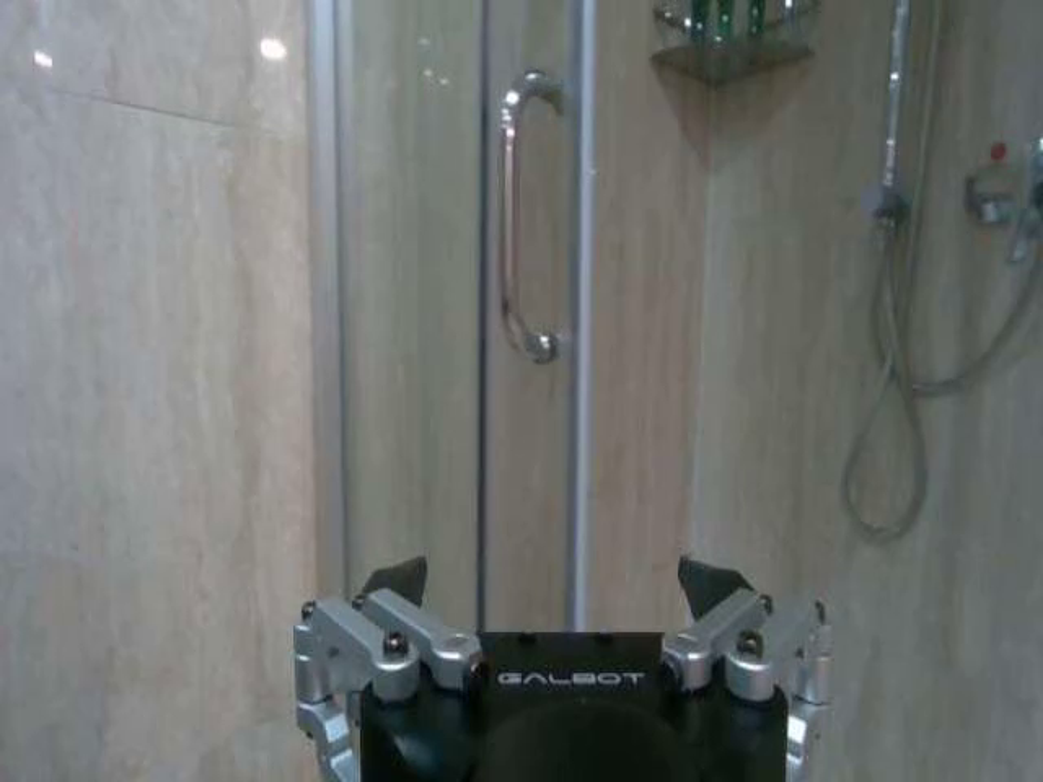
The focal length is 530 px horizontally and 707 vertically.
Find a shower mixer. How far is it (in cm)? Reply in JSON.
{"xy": [408, 699], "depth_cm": 13.0}
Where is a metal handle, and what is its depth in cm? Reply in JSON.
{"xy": [538, 346], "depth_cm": 40.7}
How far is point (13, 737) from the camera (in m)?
0.566
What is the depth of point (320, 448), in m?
0.719
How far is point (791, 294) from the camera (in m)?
1.051
